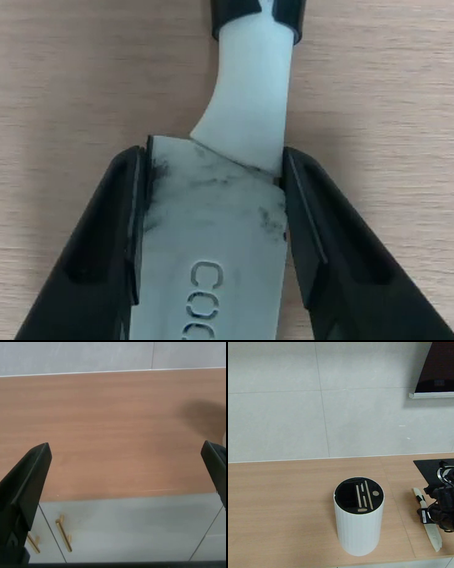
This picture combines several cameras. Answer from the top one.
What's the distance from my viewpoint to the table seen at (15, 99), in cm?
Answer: 12.0 centimeters.
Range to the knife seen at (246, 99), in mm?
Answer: 121 millimeters.
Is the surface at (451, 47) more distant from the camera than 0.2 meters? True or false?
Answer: False.
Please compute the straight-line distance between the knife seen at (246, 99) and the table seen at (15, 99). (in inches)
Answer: 2.9 inches.
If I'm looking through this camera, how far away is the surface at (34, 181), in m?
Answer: 0.119 meters.
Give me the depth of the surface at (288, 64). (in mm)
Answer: 126 millimeters.
